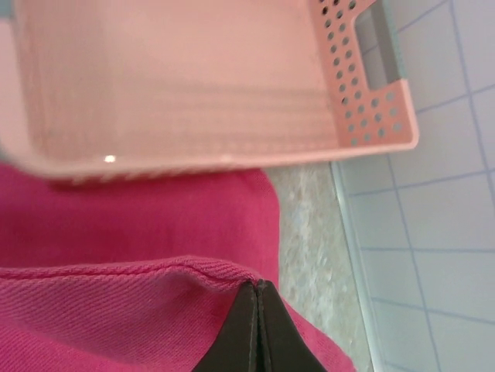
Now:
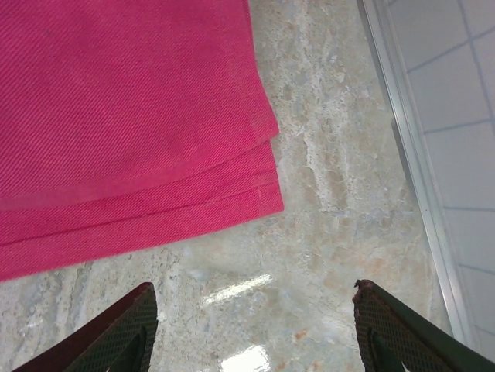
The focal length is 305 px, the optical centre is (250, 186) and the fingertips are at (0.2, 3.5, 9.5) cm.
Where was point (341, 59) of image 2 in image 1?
[329, 261]
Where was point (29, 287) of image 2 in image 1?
out of view
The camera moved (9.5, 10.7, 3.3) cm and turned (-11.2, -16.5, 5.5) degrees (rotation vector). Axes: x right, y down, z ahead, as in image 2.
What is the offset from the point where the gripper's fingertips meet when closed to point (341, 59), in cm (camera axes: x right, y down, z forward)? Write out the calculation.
In image 1: (329, 261)
Lens distortion: small
Without the rotation = (329, 261) rotated by (11.2, 16.5, -5.5) degrees = (435, 192)
Disparity in y = 192 - 59 = 133 px
Pixels from centre = 192 - 186 = 6 px
Depth = (focal length * move down - pixels from centre * move ahead) / disparity = (305 * 10.7 - 6 * 3.3) / 133 = (3263.5 - 19.8) / 133 = 3243.7 / 133 = 24.4 cm
Right of the camera = (x - centre x) * depth / focal length = (341 - 250) * 24.4 / 305 = 7.3 cm
Down from the camera = (y - centre y) * depth / focal length = (59 - 186) * 24.4 / 305 = -10.2 cm
Offset = (right, down, depth) - fingertips = (7.3, -10.2, 24.4) - (0.2, 3.5, 9.5) = (7.1, -13.7, 14.9) cm
Between the fingers? no
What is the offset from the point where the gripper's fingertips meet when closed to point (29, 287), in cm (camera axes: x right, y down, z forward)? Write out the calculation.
In image 1: out of view, so can't triangulate
Depth by eye: about 18.4 cm
Right of the camera: about -13.6 cm
Down from the camera: about 6.2 cm
Offset = (right, down, depth) - fingertips = (-13.6, 6.2, 18.4) - (0.2, 3.5, 9.5) = (-13.8, 2.7, 8.9) cm
Between the fingers? no
